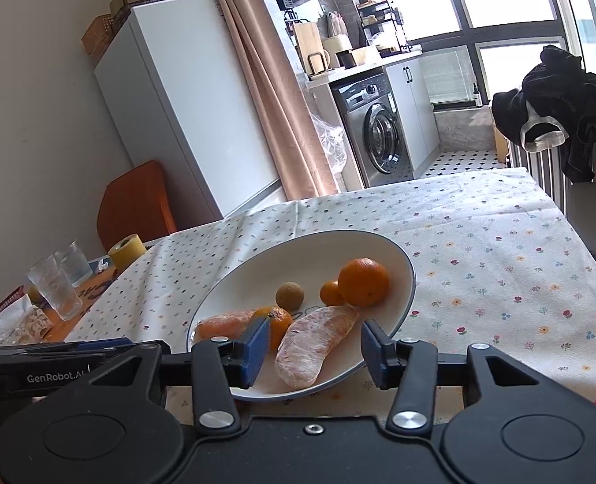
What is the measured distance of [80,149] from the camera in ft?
3.879

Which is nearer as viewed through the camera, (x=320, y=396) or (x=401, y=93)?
(x=320, y=396)

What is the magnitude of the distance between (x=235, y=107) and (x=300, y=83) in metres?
0.323

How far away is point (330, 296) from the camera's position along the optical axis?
11.01 inches

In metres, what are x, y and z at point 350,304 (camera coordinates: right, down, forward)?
(0.043, 0.052, 0.268)

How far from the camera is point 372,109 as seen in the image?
1755 millimetres

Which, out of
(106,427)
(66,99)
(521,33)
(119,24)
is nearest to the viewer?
(106,427)

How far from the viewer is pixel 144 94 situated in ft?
3.316

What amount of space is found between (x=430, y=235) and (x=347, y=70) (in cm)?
153.1

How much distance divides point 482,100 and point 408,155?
0.924 m

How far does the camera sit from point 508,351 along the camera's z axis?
18.3 centimetres

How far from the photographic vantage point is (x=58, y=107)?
107.0 cm

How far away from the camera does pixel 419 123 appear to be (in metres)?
2.224

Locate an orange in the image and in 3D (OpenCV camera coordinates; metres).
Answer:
(363, 281), at (0.052, 0.032, 0.258)

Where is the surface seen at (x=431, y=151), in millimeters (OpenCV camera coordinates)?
(1055, -724, 2391)

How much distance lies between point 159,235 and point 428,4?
8.457 ft

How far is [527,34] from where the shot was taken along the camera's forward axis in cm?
159.6

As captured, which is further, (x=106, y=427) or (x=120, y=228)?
(x=120, y=228)
